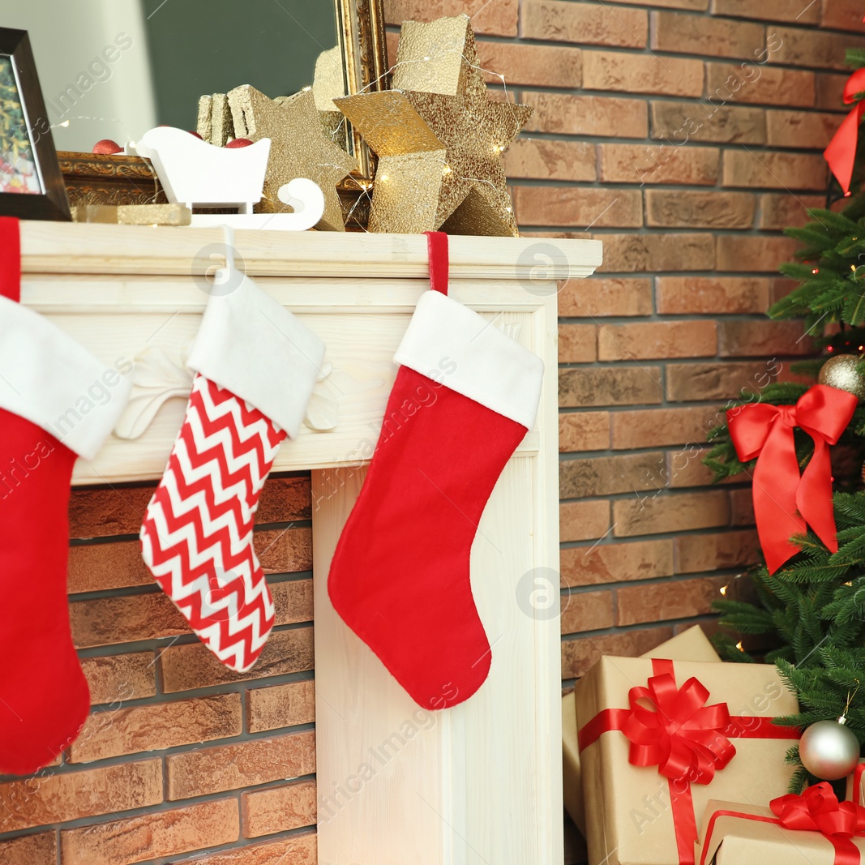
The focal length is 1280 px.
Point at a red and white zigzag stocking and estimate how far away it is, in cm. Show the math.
Location: (231, 466)
Endpoints: (203, 641), (254, 287)
Span in pixels = sqrt((254 - 203)^2 + (641 - 287)^2) = 358 px
Physical span: about 36.3 cm
Distance = focal length * physical span / span in pixels = 1280 * 36.3 / 358 = 129.8 cm
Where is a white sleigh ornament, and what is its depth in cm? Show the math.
Location: (227, 181)
Endpoints: (138, 147), (320, 218)
Span in pixels = sqrt((320 - 138)^2 + (218 - 147)^2) = 195 px
Physical span: about 21.9 cm
Distance = focal length * physical span / span in pixels = 1280 * 21.9 / 195 = 143.8 cm
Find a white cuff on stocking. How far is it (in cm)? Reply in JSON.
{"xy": [36, 375], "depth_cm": 120.0}
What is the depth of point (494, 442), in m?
1.458
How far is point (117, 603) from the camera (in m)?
1.605
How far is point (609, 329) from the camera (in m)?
1.935
